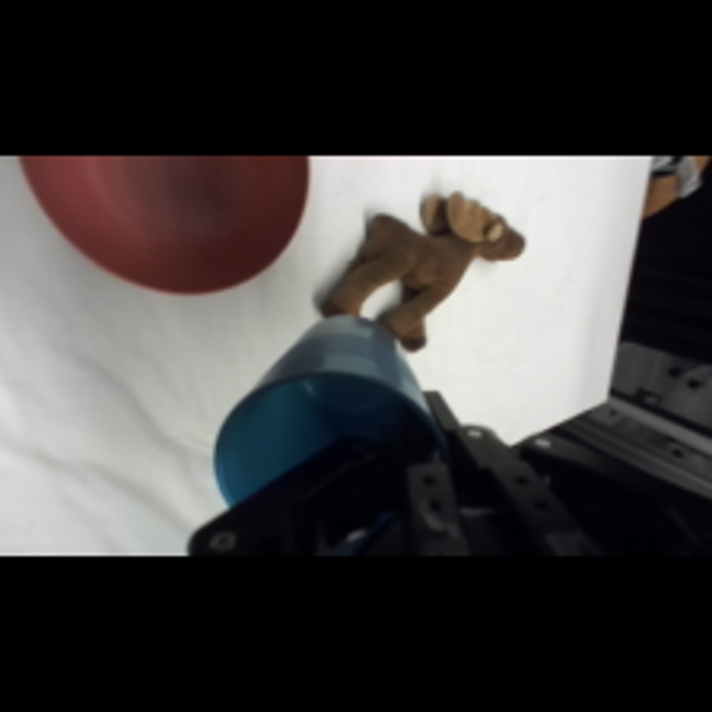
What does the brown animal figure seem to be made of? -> It seems to be made of soft, plush fabric.
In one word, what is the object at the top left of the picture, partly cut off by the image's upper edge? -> Bowl
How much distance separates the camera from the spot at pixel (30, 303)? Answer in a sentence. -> I'd say 11.3 inches.
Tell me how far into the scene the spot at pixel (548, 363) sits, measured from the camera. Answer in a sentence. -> Its depth is about 24.0 inches.
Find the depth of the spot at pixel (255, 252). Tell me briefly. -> Somewhere near 11.9 inches.
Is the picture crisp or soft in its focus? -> Soft and slightly blurry
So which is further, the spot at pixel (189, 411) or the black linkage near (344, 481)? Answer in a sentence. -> The farther one is the spot at pixel (189, 411).
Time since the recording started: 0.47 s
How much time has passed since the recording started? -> 0.47 seconds have passed since the recording started.
